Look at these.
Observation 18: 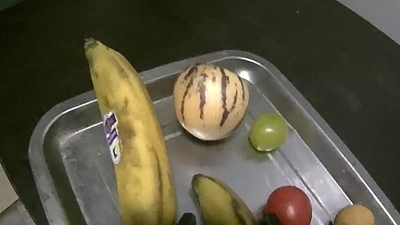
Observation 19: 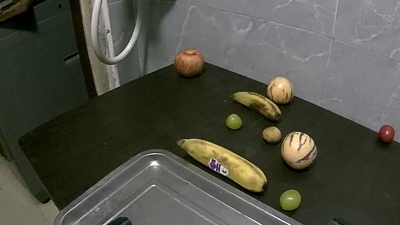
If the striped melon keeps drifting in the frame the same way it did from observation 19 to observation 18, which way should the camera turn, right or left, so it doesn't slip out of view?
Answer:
left
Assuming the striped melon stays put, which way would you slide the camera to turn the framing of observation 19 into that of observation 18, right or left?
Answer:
right
